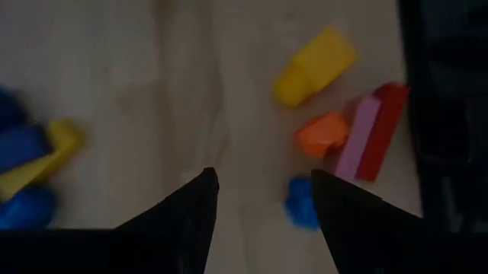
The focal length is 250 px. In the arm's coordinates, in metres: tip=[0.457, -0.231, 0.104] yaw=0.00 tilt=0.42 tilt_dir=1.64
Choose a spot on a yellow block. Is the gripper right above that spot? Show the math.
Yellow block: pixel (314, 66)
Spot straight below the gripper: (262, 170)
Error right in the image ≈ 0.038 m
Error up in the image ≈ 0.076 m
Image right, in the arm's axes = (cos(yaw), sin(yaw)) = (cos(0.00), sin(0.00)) = (1.000, 0.000)
Image up, in the arm's axes = (-sin(yaw), cos(yaw)) = (0.000, 1.000)
Move = error right · image right + error up · image up = 0.038 · (1.000, 0.000) + 0.076 · (0.000, 1.000) = (0.038, 0.076) m
New position = tip + move = (0.457, -0.231) + (0.038, 0.076) = (0.495, -0.155) m
Length of the move = √(0.038² + 0.076²) = 0.085 m
Lined up (within 0.02 m)? 0.085 ≥ 0.02, so no
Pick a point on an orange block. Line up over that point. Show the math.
Orange block: pixel (322, 134)
Spot straight below the gripper: (262, 170)
Error right in the image ≈ 0.044 m
Error up in the image ≈ 0.027 m
Image right, in the arm's axes = (cos(yaw), sin(yaw)) = (cos(0.00), sin(0.00)) = (1.000, 0.000)
Image up, in the arm's axes = (-sin(yaw), cos(yaw)) = (0.000, 1.000)
Move = error right · image right + error up · image up = 0.044 · (1.000, 0.000) + 0.027 · (0.000, 1.000) = (0.044, 0.027) m
New position = tip + move = (0.457, -0.231) + (0.044, 0.027) = (0.501, -0.204) m
Length of the move = √(0.044² + 0.027²) = 0.052 m
Lined up to begin with (within 0.02 m)? 0.052 ≥ 0.02, so no
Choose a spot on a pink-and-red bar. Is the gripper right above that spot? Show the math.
Pink-and-red bar: pixel (371, 133)
Spot straight below the gripper: (262, 170)
Error right in the image ≈ 0.082 m
Error up in the image ≈ 0.028 m
Image right, in the arm's axes = (cos(yaw), sin(yaw)) = (cos(0.00), sin(0.00)) = (1.000, 0.000)
Image up, in the arm's axes = (-sin(yaw), cos(yaw)) = (0.000, 1.000)
Move = error right · image right + error up · image up = 0.082 · (1.000, 0.000) + 0.028 · (0.000, 1.000) = (0.082, 0.028) m
New position = tip + move = (0.457, -0.231) + (0.082, 0.028) = (0.539, -0.203) m
Length of the move = √(0.082² + 0.028²) = 0.087 m
Lined up (within 0.02 m)? 0.087 ≥ 0.02, so no
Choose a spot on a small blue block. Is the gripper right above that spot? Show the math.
Small blue block: pixel (303, 201)
Spot straight below the gripper: (262, 170)
Error right in the image ≈ 0.028 m
Error up in the image ≈ -0.021 m
Image right, in the arm's axes = (cos(yaw), sin(yaw)) = (cos(0.00), sin(0.00)) = (1.000, 0.000)
Image up, in the arm's axes = (-sin(yaw), cos(yaw)) = (0.000, 1.000)
Move = error right · image right + error up · image up = 0.028 · (1.000, 0.000) + (-0.021) · (0.000, 1.000) = (0.028, -0.021) m
New position = tip + move = (0.457, -0.231) + (0.028, -0.021) = (0.485, -0.252) m
Length of the move = √(0.028² + (-0.021)²) = 0.035 m
Lined up (within 0.02 m)? 0.035 ≥ 0.02, so no
